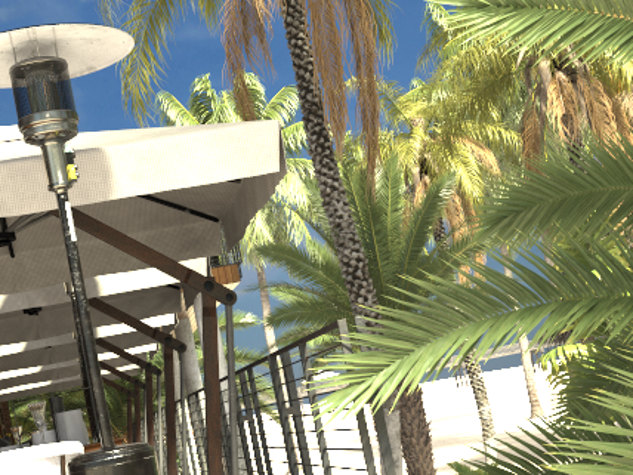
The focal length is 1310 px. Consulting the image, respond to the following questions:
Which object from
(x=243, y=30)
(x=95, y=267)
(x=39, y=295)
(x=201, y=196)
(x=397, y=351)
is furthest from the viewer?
(x=243, y=30)

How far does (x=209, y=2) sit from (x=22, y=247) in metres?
16.6

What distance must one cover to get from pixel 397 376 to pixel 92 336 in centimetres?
111

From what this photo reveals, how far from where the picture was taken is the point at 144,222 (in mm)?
7389

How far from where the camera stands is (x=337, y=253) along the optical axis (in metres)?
20.0

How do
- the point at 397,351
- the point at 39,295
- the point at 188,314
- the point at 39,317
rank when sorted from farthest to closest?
the point at 188,314, the point at 39,317, the point at 39,295, the point at 397,351

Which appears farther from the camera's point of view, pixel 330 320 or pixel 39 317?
pixel 330 320

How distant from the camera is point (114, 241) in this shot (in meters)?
6.26

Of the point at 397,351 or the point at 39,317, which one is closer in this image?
the point at 397,351

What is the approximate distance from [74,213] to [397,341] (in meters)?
2.47

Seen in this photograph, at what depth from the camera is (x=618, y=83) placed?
29458 mm

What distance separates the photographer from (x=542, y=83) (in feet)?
73.1

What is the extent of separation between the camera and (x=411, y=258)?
20.9m

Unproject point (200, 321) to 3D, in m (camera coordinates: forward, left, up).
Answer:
(22.96, 2.03, -1.48)

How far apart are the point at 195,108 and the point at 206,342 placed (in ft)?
155

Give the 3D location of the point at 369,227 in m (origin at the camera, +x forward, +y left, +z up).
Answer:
(21.15, -0.85, 0.16)

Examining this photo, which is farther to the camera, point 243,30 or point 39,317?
point 243,30

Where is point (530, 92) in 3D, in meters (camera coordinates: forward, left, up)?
(22.39, -3.64, 2.46)

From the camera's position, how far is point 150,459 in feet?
14.6

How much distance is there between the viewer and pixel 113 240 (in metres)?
6.26

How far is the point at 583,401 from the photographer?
617 centimetres

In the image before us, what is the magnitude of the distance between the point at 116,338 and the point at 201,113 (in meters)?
39.2

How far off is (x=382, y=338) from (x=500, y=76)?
18.5 metres
